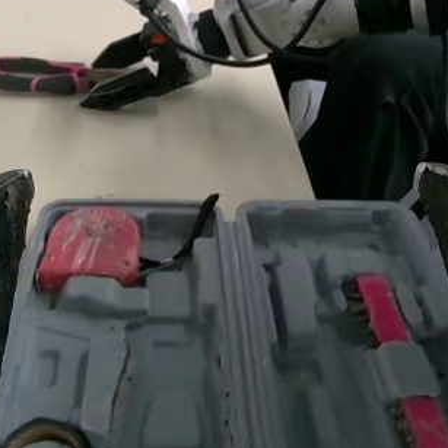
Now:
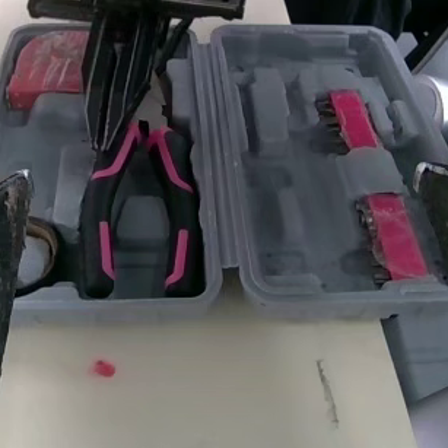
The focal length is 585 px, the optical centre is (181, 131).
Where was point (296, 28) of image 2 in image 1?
[320, 204]
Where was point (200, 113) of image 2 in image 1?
[227, 299]
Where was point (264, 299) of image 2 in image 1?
out of view
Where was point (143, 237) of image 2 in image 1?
[172, 443]
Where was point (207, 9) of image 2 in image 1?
moved
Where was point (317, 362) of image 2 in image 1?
out of view
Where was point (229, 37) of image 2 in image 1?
[254, 213]
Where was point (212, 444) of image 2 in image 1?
out of view
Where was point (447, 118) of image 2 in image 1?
out of view
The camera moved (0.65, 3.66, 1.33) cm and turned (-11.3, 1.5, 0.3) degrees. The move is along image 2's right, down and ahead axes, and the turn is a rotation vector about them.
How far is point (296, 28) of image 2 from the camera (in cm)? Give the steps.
Same point in image 1: (320, 204)
Lens distortion: small
Corrected for the turn = (320, 204) rotated by (11.3, -1.5, -0.3) degrees = (303, 87)
Disparity in y = 87 - 28 = 59 px
Pixels from centre = 87 - 131 = -44 px
Depth = (focal length × move down - pixels from centre × move ahead) / disparity = (585 × 3.66 - (-44) × 1.33) / 59 = (2141.1 - (-58.52)) / 59 = 2199.62 / 59 = 37.3 cm
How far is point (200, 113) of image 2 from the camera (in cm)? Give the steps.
Same point in image 1: (227, 299)
Lens distortion: small
Corrected for the turn = (227, 299) rotated by (11.3, -1.5, -0.3) degrees = (211, 179)
Disparity in y = 179 - 113 = 66 px
Pixels from centre = 179 - 131 = 48 px
Depth = (focal length × move down - pixels from centre × move ahead) / disparity = (585 × 3.66 - 48 × 1.33) / 66 = (2141.1 - 63.84) / 66 = 2077.26 / 66 = 31.5 cm
